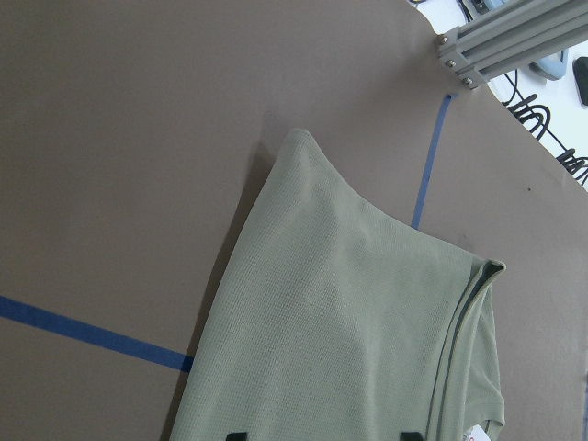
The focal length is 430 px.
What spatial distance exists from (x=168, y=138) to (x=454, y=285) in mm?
316

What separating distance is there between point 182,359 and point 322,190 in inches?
6.48

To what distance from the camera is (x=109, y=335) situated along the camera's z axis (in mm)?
255

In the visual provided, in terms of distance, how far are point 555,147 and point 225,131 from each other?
0.652 m

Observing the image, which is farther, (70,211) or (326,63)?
(326,63)

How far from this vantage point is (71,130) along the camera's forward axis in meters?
0.255

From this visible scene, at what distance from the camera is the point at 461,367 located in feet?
1.407

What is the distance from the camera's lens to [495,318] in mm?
480

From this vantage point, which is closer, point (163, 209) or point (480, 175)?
point (163, 209)

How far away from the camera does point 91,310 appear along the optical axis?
0.822 ft

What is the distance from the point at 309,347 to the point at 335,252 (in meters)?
0.080

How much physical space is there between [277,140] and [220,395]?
19.3 centimetres

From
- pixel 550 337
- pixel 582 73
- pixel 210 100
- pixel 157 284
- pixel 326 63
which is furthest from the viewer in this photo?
pixel 582 73

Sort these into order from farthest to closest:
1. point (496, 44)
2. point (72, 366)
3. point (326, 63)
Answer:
point (496, 44) → point (326, 63) → point (72, 366)

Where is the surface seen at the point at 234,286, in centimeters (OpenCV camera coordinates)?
(-4.2, 4.4, 29.8)

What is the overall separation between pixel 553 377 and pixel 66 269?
0.570 metres

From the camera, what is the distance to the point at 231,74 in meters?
0.322

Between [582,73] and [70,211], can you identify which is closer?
[70,211]

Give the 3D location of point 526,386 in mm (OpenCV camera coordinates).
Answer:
(274, 193, 502)

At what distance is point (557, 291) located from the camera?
1.862ft

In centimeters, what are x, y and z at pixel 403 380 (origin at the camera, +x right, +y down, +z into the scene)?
(9.8, 14.1, 38.3)

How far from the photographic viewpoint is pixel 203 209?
29.7 cm

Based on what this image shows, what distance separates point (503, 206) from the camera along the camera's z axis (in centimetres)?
51.5
